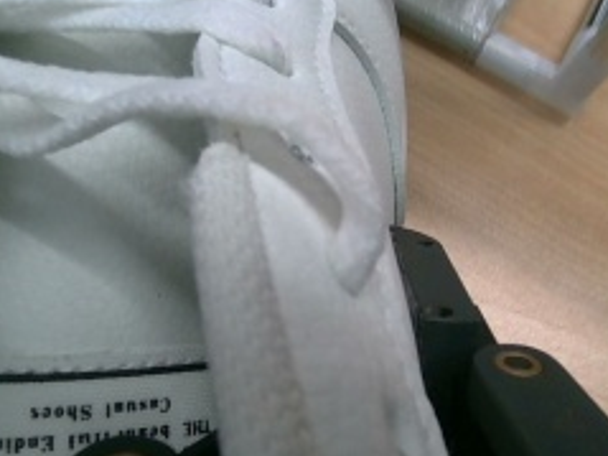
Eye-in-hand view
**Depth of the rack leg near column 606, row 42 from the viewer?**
Roughly 0.142 metres.

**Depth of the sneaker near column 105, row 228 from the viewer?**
Roughly 0.098 metres.

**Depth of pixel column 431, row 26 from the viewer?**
Roughly 0.173 metres.

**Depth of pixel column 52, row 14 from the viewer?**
Roughly 0.096 metres.

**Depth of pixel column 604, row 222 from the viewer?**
Roughly 0.162 metres.

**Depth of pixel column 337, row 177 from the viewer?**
Roughly 0.075 metres.

